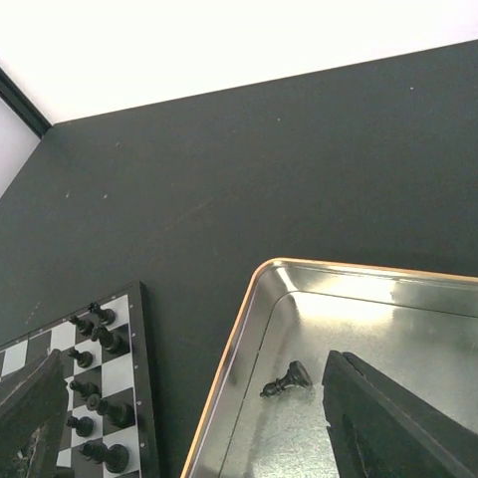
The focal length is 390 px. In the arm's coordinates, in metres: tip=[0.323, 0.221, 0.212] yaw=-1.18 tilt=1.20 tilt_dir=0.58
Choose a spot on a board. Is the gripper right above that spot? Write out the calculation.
Board: pixel (119, 373)
Spot straight below the gripper: below the image
Offset right in the image: about -0.159 m
Offset up in the image: about 0.094 m
Image right, in the arm's axes = (cos(yaw), sin(yaw)) = (cos(-1.18), sin(-1.18)) = (0.381, -0.925)
Image up, in the arm's axes = (-sin(yaw), cos(yaw)) = (0.925, 0.381)
Move = offset right * image right + offset up * image up = -0.159 * (0.381, -0.925) + 0.094 * (0.925, 0.381) = (0.026, 0.183) m
Goal = tip + move = (0.323, 0.221) + (0.026, 0.183) = (0.349, 0.404) m
Length of the move = sqrt(0.026^2 + 0.183^2) = 0.185 m
Lined up (within 0.02 m)? 0.185 >= 0.02, so no
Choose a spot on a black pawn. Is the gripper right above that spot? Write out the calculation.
Black pawn: pixel (119, 413)
Spot straight below the gripper: below the image
Offset right in the image: about -0.149 m
Offset up in the image: about 0.057 m
Image right, in the arm's axes = (cos(yaw), sin(yaw)) = (cos(-1.18), sin(-1.18)) = (0.381, -0.925)
Image up, in the arm's axes = (-sin(yaw), cos(yaw)) = (0.925, 0.381)
Move = offset right * image right + offset up * image up = -0.149 * (0.381, -0.925) + 0.057 * (0.925, 0.381) = (-0.004, 0.160) m
Goal = tip + move = (0.323, 0.221) + (-0.004, 0.160) = (0.319, 0.381) m
Length of the move = sqrt((-0.004)^2 + 0.160^2) = 0.160 m
Lined up (within 0.02 m)? 0.160 >= 0.02, so no
